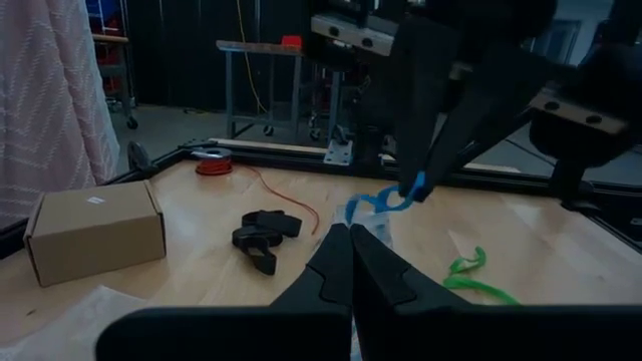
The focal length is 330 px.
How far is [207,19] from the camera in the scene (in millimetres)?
4144

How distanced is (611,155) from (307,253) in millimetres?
276

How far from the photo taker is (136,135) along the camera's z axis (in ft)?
10.787

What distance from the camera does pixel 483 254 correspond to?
381 millimetres

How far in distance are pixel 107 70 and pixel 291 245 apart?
3.933 metres

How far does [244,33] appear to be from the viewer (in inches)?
163.64

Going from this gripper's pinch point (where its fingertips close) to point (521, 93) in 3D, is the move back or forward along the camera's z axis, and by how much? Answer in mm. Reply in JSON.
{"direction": "forward", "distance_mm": 43}

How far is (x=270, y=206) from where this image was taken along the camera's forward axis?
47.4cm

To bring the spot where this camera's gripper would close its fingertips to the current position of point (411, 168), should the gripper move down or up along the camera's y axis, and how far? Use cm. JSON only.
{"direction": "up", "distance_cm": 2.5}

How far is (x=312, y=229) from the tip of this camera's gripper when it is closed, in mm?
312

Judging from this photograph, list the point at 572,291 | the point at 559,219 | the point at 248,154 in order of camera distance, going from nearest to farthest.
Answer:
1. the point at 572,291
2. the point at 559,219
3. the point at 248,154

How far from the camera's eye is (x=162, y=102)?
14.940 feet

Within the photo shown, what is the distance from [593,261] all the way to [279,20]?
4390 millimetres

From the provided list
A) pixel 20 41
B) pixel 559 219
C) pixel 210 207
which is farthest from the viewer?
pixel 20 41

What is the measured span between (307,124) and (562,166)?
3050 mm

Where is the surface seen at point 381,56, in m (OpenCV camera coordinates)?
(0.034, -0.073, 0.187)

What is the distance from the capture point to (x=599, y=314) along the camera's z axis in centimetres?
3.6

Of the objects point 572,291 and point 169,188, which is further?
point 169,188

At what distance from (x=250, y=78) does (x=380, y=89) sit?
3696mm

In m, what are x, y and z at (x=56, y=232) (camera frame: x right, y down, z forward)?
(-0.230, 0.042, 0.277)

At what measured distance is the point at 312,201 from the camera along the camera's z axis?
1.638ft

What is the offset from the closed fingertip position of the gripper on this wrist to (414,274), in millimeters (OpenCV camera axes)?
(10, 1, -39)

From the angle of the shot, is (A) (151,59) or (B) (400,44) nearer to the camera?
(B) (400,44)

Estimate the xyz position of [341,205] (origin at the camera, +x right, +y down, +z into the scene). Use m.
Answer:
(0.028, 0.033, 0.495)

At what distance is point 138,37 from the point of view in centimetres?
428.4

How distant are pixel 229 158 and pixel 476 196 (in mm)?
451
